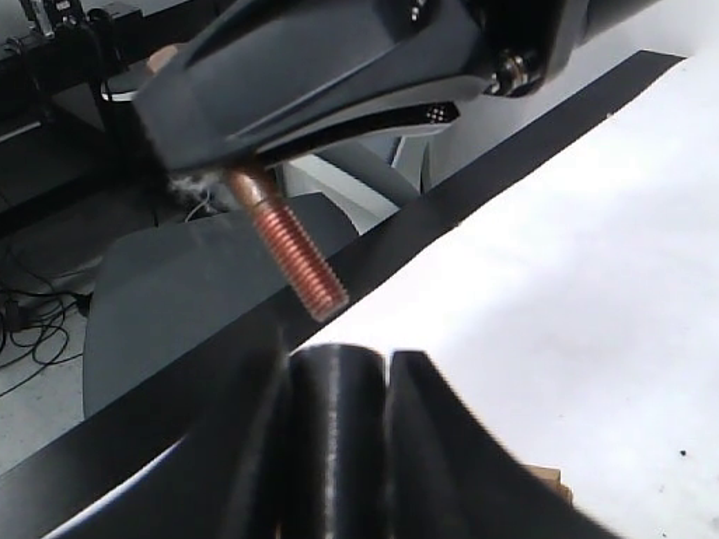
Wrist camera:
The scene depth at the spot at (677, 420) is 37.8 cm.
Between the spot at (653, 161) and the spot at (617, 430), the one lying at greater depth is the spot at (653, 161).
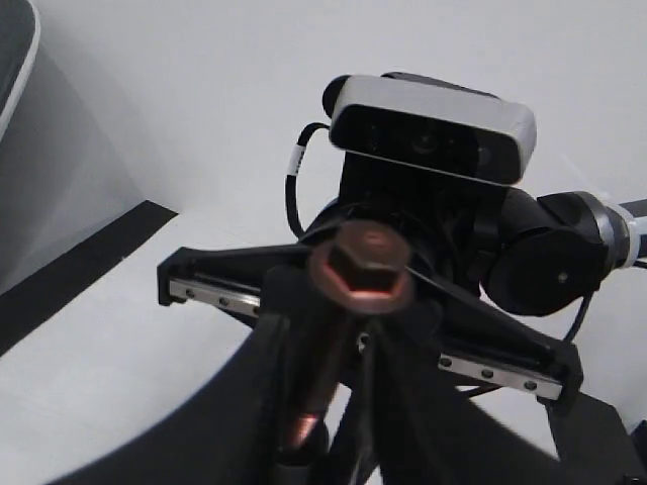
The scene depth at the spot at (352, 466) is 13.3 cm.
Between the spot at (189, 386) and the spot at (90, 199), the one lying at greater depth is the spot at (90, 199).
